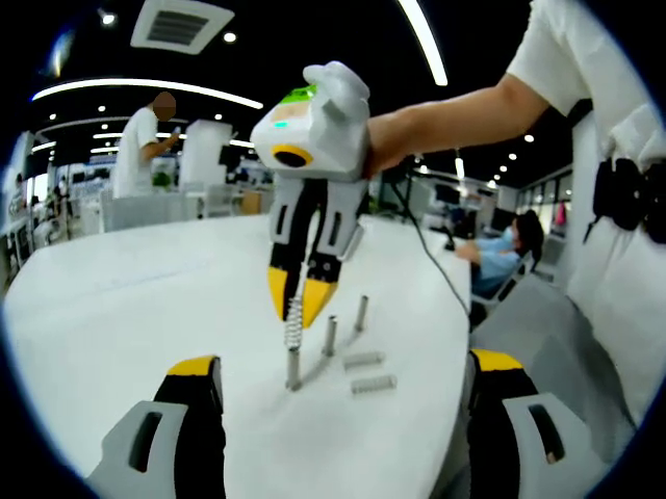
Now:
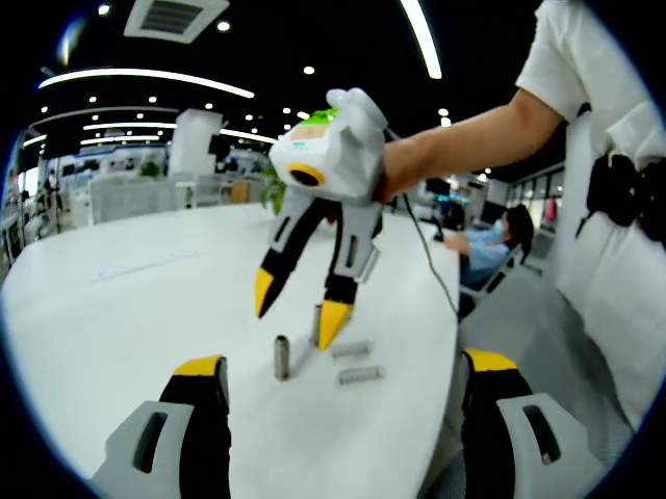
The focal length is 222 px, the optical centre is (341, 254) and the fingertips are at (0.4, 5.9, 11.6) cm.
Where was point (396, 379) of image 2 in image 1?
[408, 388]
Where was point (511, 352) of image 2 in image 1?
[518, 355]
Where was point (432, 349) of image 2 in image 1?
[444, 358]
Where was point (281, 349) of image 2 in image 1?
[293, 359]
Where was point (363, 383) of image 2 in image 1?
[375, 392]
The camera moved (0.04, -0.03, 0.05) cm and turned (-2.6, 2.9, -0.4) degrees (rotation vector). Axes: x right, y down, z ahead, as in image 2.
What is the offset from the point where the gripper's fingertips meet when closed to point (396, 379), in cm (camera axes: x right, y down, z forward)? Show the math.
Same point in image 1: (408, 388)
Lens distortion: too large to triangulate
Estimated depth: about 22.8 cm
Right of the camera: about 6.7 cm
Down from the camera: about 15.0 cm
Offset = (right, down, depth) - fingertips = (6.7, 15.0, 22.8) - (0.4, 5.9, 11.6) = (6.3, 9.1, 11.2) cm
Between the fingers? no
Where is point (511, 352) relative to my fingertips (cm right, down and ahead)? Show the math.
Same point in image 1: (518, 355)
Lens distortion: too large to triangulate
Estimated depth: about 20.4 cm
Right of the camera: about 22.3 cm
Down from the camera: about 13.0 cm
Offset = (right, down, depth) - fingertips = (22.3, 13.0, 20.4) - (0.4, 5.9, 11.6) = (21.9, 7.1, 8.8) cm
Between the fingers? no
